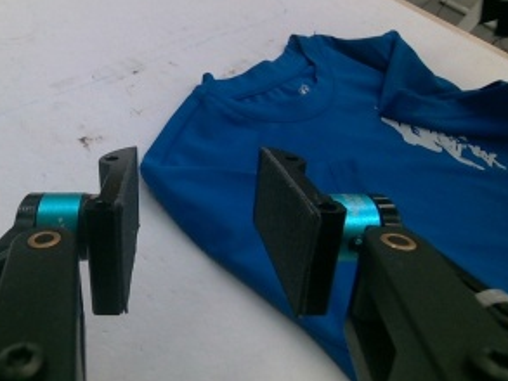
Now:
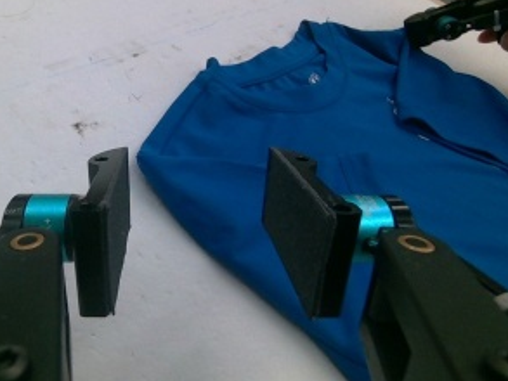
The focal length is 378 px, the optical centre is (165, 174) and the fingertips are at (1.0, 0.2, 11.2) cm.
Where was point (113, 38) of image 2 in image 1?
[114, 57]
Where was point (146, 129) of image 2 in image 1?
[148, 141]
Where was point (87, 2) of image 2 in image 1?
[88, 23]
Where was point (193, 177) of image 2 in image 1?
[192, 185]
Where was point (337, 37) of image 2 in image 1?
[325, 48]
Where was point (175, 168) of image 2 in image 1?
[176, 178]
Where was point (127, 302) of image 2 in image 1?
[135, 301]
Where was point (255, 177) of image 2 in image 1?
[249, 183]
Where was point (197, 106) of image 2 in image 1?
[195, 119]
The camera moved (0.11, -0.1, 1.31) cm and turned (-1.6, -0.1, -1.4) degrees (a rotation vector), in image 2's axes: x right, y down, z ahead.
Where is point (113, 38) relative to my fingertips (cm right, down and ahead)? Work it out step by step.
Same point in image 1: (114, 57)
Lens distortion: small
With the camera's turn undone = (114, 57) rotated by (1.6, 0.1, 1.4) degrees = (117, 44)
Shift in y = 44 - 38 = 6 px, too small to triangulate
Estimated depth ≈ 24.5 cm
Right of the camera = (x - centre x) × depth / focal length = (113 - 165) × 24.5 / 378 = -3.4 cm
Down from the camera = (y - centre y) × depth / focal length = (38 - 174) × 24.5 / 378 = -8.8 cm
From the fingertips = (right, down, depth) - fingertips = (-3.4, -8.8, 24.5) - (1.0, 0.2, 11.2) = (-4.4, -9.0, 13.3) cm
Would the fingertips close on that exact spot? no
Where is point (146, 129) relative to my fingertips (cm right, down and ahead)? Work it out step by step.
Same point in image 1: (148, 141)
Lens distortion: small
With the camera's turn undone = (148, 141) rotated by (1.6, 0.1, 1.4) degrees = (150, 130)
Shift in x = 150 - 146 = 4 px, too small to triangulate
Estimated depth ≈ 20.0 cm
Right of the camera = (x - centre x) × depth / focal length = (146 - 165) × 20.0 / 378 = -1.0 cm
Down from the camera = (y - centre y) × depth / focal length = (129 - 174) × 20.0 / 378 = -2.4 cm
From the fingertips = (right, down, depth) - fingertips = (-1.0, -2.4, 20.0) - (1.0, 0.2, 11.2) = (-2.0, -2.6, 8.8) cm
Would the fingertips close on that exact spot? no
